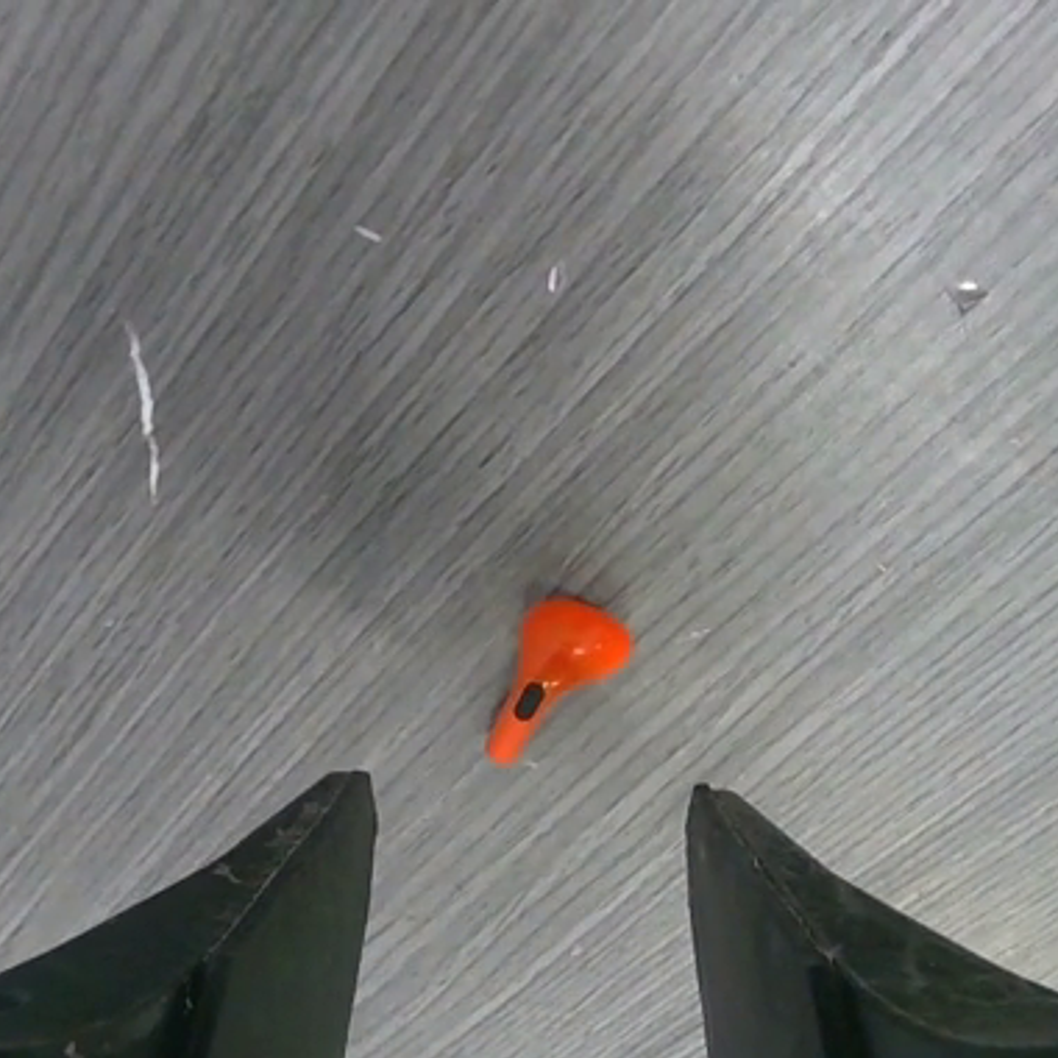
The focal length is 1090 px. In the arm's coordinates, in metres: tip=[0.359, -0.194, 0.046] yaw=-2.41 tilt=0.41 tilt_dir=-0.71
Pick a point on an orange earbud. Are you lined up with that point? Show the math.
Orange earbud: pixel (574, 647)
Spot straight below the gripper: (532, 730)
Offset right in the image ~ 0.006 m
Offset up in the image ~ 0.015 m
Image right, in the arm's axes = (cos(yaw), sin(yaw)) = (cos(-2.41), sin(-2.41)) = (-0.744, -0.668)
Image up, in the arm's axes = (-sin(yaw), cos(yaw)) = (0.668, -0.744)
Move = offset right * image right + offset up * image up = 0.006 * (-0.744, -0.668) + 0.015 * (0.668, -0.744) = (0.006, -0.015) m
Goal = tip + move = (0.359, -0.194) + (0.006, -0.015) = (0.365, -0.209) m
Length of the move = sqrt(0.006**2 + (-0.015)**2) = 0.016 m
Lined up (within 0.02 m)? 0.016 < 0.02, so yes
